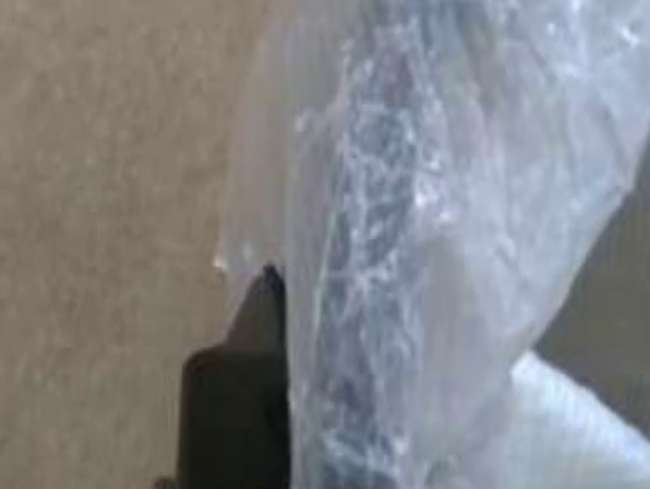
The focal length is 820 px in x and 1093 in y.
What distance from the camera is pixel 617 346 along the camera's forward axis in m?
0.256

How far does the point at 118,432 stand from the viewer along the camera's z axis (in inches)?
15.46

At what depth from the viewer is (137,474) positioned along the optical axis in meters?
0.387

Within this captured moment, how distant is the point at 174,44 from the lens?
0.476 m

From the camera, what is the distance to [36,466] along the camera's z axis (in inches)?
14.88

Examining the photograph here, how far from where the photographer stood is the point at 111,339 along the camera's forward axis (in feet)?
1.337

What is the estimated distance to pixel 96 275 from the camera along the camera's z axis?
1.371 ft
